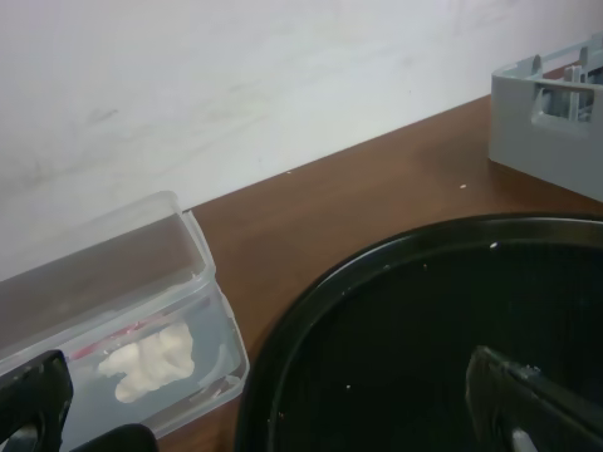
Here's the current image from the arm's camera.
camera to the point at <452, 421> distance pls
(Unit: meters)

About 0.252 m.

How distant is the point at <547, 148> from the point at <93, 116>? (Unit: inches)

Just about 21.4 in.

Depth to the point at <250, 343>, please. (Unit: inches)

That's 13.7 in.

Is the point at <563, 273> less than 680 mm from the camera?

yes

